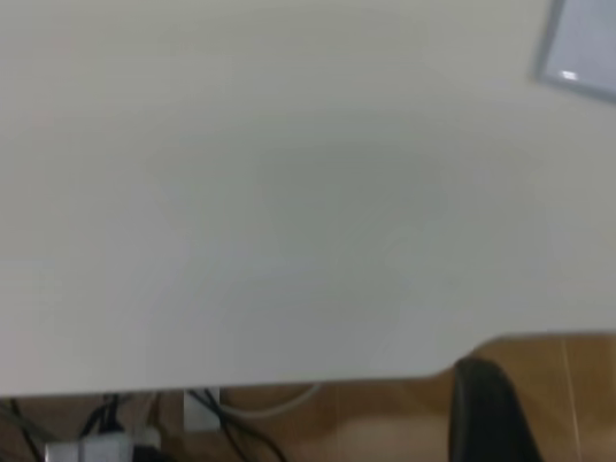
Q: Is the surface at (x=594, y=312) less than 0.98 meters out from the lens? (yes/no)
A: yes
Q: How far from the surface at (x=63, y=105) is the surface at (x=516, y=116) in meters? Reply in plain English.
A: My estimate is 0.313 meters.
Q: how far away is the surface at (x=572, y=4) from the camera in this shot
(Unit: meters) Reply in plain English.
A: 0.509 meters or so.
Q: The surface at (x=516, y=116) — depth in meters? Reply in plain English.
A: That's 0.490 meters.
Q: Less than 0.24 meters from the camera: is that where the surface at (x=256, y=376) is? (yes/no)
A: no
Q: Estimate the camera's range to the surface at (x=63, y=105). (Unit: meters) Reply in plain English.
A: Around 0.496 meters.
